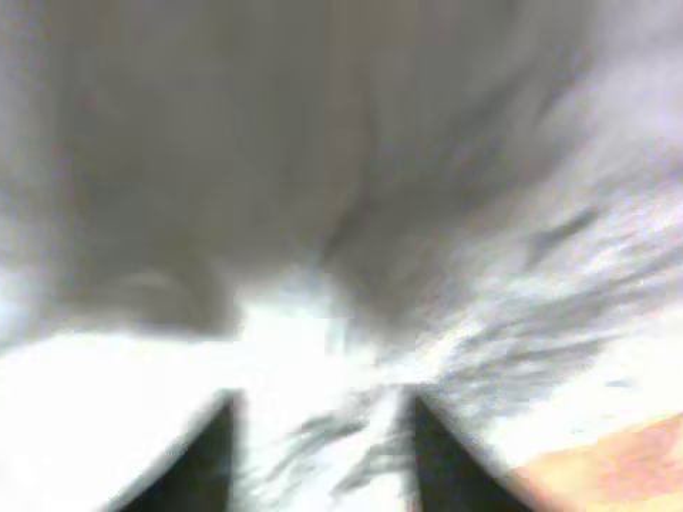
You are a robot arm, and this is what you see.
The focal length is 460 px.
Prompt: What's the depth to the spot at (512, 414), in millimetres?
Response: 148

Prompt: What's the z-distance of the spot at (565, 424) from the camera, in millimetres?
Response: 155

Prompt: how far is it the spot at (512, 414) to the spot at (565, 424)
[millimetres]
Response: 22

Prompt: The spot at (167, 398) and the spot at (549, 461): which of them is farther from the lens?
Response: spot at (549, 461)

